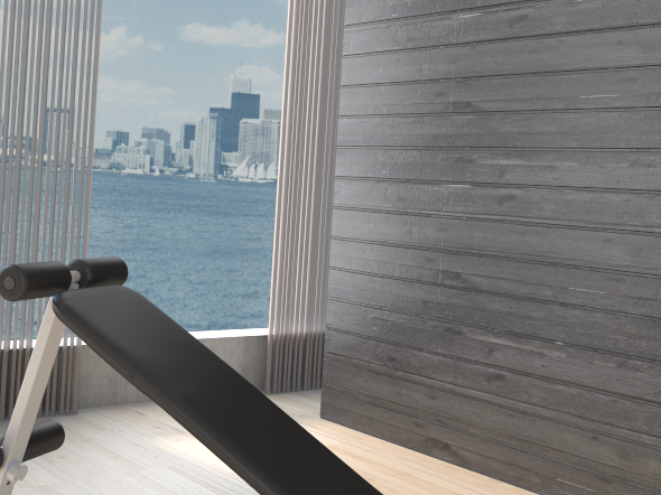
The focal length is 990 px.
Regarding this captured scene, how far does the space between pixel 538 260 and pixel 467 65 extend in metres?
0.77

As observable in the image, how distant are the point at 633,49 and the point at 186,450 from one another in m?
2.03

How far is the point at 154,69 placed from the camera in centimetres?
3247

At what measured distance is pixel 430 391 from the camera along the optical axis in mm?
3704

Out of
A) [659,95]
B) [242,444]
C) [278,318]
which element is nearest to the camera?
[242,444]

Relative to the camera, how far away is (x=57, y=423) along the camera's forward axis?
8.74 feet

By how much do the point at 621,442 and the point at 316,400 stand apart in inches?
68.9

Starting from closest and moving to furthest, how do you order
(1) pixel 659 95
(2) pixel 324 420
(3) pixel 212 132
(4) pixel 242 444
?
(4) pixel 242 444
(1) pixel 659 95
(2) pixel 324 420
(3) pixel 212 132

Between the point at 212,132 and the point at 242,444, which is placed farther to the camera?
the point at 212,132

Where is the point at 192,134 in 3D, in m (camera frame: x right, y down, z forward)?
(-4.60, -3.74, 32.81)

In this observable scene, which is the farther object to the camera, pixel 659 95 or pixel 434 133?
pixel 434 133

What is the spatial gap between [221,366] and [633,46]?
163 centimetres

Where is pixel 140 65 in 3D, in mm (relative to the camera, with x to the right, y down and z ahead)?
(-6256, -5997, 32392)

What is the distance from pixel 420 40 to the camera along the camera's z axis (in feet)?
12.3

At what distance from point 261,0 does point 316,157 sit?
96.2ft

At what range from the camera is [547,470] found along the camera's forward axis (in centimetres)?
329

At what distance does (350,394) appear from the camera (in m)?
4.06

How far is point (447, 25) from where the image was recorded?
3.65m

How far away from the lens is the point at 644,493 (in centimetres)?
301

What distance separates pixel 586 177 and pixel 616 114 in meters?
0.22

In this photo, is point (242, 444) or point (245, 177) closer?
point (242, 444)

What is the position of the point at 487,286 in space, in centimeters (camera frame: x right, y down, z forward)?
(55, 13, 349)

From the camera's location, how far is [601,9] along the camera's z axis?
3131mm
